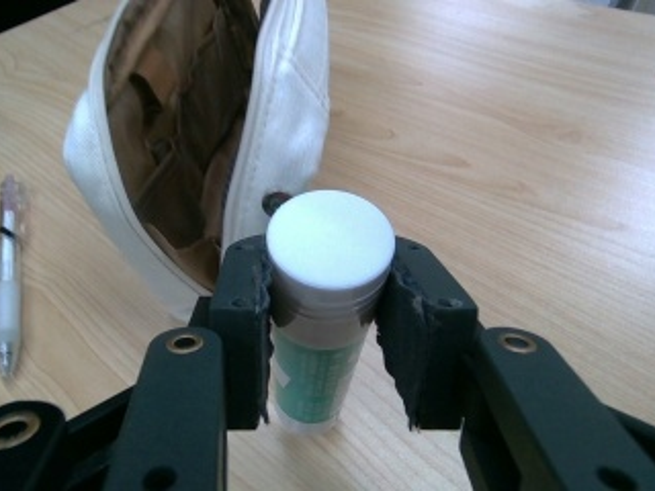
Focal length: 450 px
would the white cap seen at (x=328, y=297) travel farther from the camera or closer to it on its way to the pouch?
farther
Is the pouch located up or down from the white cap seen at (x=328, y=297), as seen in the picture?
up
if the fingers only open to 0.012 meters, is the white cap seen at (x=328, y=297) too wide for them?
yes
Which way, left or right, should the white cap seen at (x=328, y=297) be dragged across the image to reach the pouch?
left
